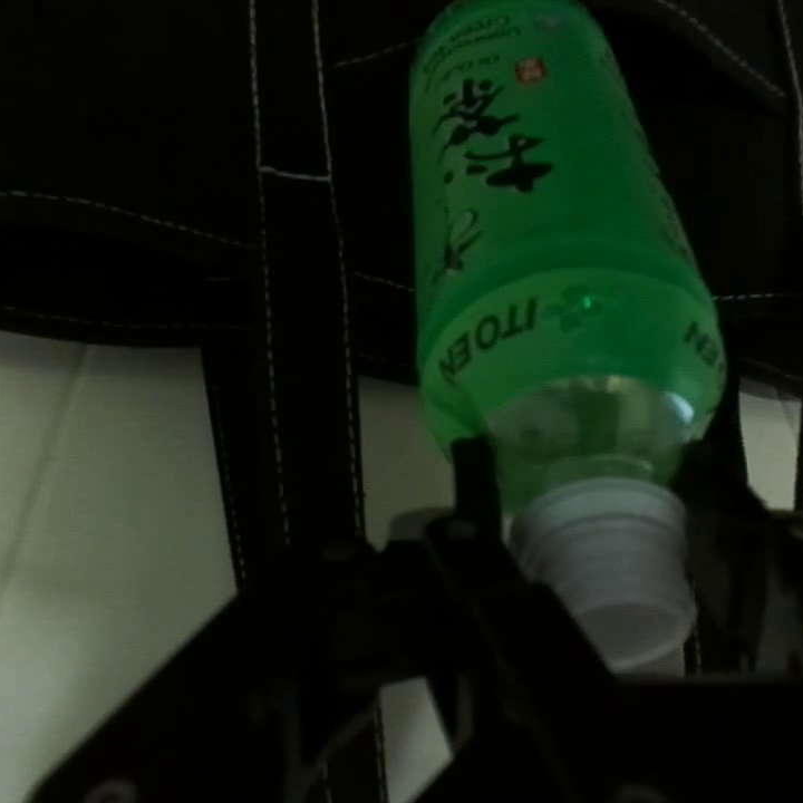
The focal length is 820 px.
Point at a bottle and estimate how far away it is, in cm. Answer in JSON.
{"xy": [567, 319], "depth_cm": 16.0}
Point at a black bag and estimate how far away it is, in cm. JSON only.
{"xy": [165, 204], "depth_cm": 27.2}
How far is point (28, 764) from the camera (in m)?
0.249
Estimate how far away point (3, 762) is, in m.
0.248
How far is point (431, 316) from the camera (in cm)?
17.9
